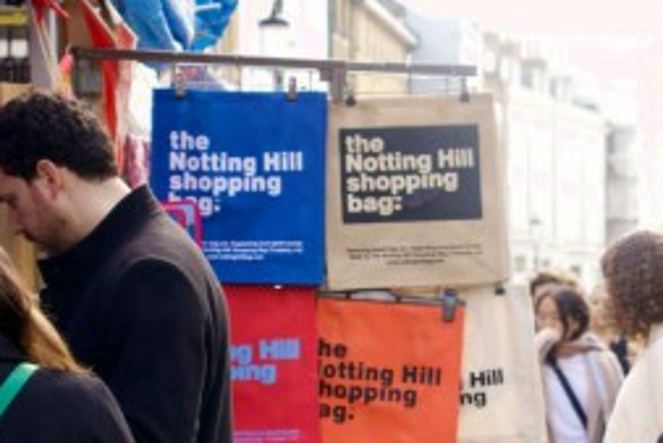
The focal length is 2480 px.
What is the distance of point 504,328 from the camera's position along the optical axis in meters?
6.60

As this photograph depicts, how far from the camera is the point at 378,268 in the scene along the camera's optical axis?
6568 millimetres

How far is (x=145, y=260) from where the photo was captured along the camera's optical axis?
486cm

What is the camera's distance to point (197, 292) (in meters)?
4.87

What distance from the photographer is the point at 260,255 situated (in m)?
6.58

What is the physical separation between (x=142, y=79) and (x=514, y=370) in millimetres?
1707

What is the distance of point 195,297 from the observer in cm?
485

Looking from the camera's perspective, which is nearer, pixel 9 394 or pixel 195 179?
pixel 9 394

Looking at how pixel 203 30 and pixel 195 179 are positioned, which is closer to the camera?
pixel 195 179

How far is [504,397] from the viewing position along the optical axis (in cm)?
659

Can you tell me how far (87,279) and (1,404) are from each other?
2.68 feet

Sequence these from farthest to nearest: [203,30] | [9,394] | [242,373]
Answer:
[203,30] > [242,373] > [9,394]

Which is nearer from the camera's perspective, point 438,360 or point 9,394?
point 9,394

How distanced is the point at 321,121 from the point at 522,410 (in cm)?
93

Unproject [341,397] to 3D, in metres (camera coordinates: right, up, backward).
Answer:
(0.03, -0.46, -6.56)

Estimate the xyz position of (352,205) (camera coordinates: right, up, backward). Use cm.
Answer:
(6, 4, -660)

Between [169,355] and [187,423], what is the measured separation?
14 centimetres

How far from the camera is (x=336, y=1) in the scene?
65540mm

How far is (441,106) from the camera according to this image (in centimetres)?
657

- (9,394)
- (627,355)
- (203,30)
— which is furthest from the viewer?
(627,355)

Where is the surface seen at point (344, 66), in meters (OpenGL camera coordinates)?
(0.04, 0.41, -6.57)

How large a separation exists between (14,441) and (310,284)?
2329mm

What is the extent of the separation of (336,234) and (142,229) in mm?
1624
